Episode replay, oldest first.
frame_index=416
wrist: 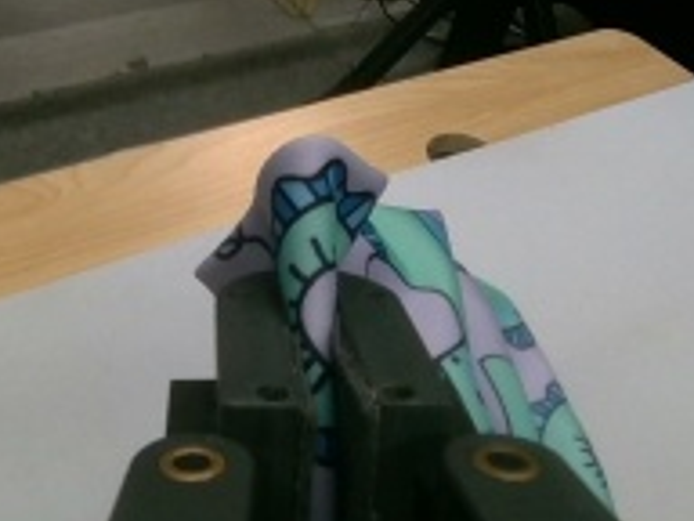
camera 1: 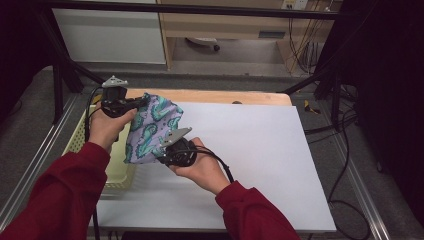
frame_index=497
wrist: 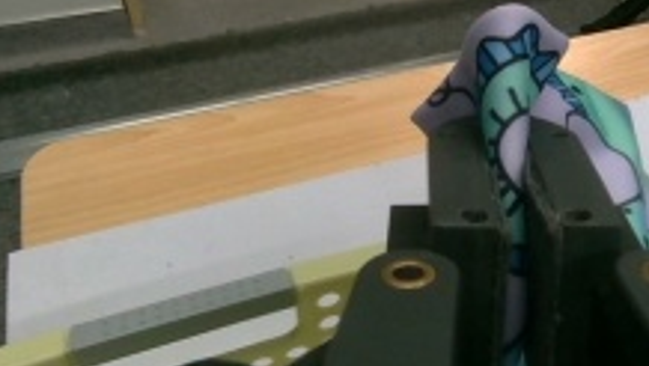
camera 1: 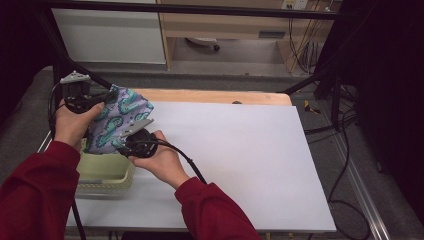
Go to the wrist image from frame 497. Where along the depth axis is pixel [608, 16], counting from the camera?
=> Maybe 144.7 cm.
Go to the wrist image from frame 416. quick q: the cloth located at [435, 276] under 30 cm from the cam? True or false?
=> true
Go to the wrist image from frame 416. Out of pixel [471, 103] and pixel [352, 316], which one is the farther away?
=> Pixel [471, 103] is farther.
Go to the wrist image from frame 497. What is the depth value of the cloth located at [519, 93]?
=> 10.2 cm.
